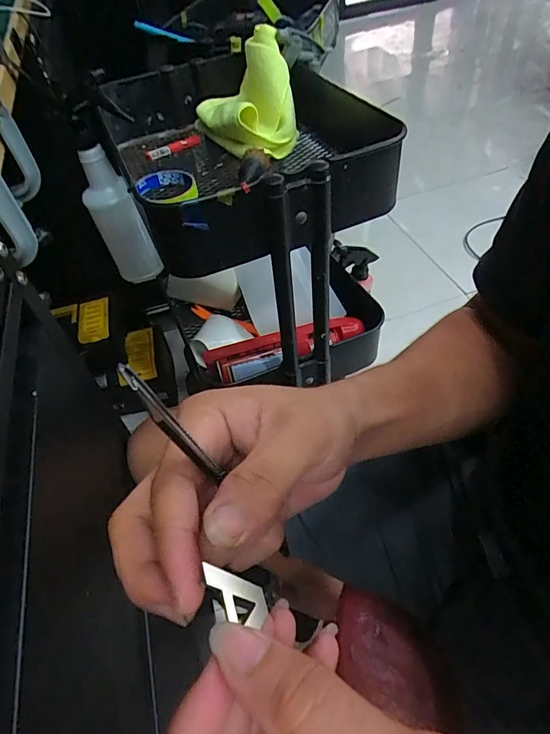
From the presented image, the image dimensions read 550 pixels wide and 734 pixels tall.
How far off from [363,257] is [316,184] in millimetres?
336

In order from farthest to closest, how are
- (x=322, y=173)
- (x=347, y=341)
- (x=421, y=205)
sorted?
1. (x=421, y=205)
2. (x=347, y=341)
3. (x=322, y=173)

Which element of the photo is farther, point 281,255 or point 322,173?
point 281,255

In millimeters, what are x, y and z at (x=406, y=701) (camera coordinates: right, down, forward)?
(133, 338, 448)

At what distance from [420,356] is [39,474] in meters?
0.42

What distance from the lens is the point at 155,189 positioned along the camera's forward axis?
0.62m

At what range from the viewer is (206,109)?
68.4 centimetres

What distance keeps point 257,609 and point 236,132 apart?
620 mm

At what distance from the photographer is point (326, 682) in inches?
4.95

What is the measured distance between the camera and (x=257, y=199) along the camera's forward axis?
0.43 metres

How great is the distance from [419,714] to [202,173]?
2.321 feet

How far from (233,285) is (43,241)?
0.34m

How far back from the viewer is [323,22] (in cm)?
79.3

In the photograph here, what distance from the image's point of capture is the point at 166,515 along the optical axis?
0.17 m

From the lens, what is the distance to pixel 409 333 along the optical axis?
140.1cm

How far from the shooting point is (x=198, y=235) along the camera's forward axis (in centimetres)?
44.3

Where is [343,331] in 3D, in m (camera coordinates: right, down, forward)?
(0.109, -0.056, 0.706)

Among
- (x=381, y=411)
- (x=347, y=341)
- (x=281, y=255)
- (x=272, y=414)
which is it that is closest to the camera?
(x=272, y=414)

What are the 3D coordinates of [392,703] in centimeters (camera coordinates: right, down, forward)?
(12.0, 34.1, 45.1)

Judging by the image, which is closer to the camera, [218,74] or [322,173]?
[322,173]

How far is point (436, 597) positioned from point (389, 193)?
0.42 meters

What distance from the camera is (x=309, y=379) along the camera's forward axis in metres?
0.67

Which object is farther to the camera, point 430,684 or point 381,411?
point 430,684
